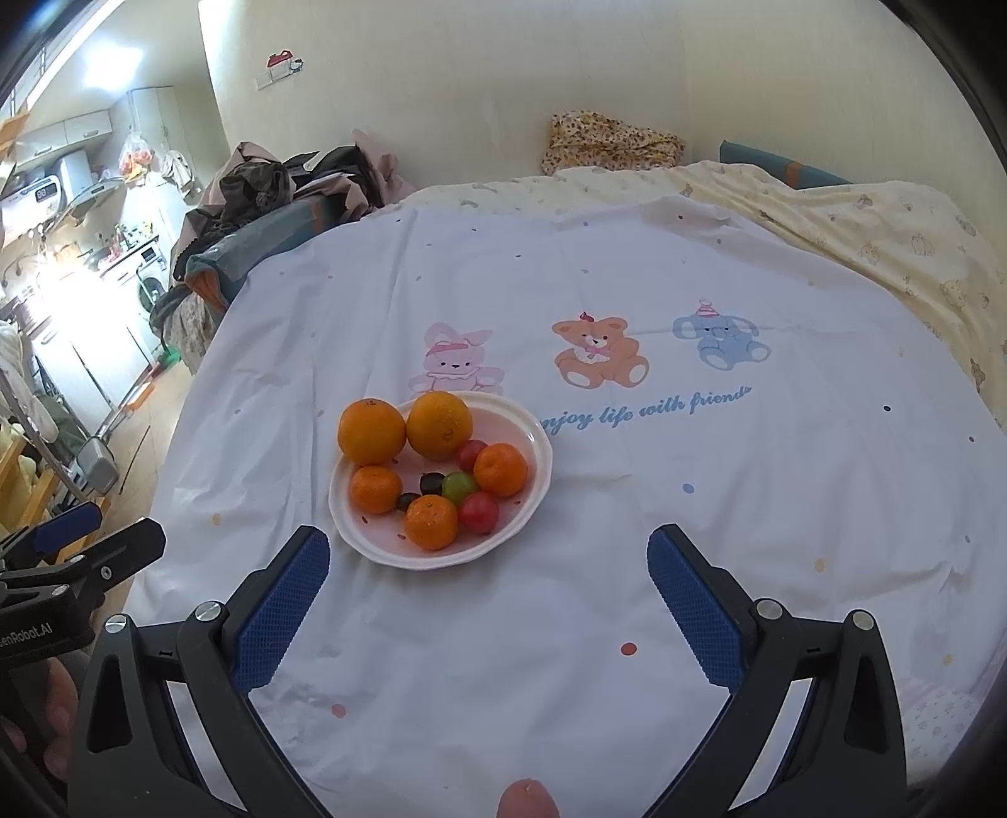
In this image, is the small red tomato at x=477, y=512 narrower than 5.5 cm? Answer: Yes
How far off is the plate at x=498, y=418 from whoever took this picture, in centimetres? Reply in plain English. Answer: I'd estimate 37.3 cm.
From where this photo was taken, how far away is the small red tomato at x=477, y=512, in centimetres? Reply in plain English. Answer: Its depth is about 28.3 cm.
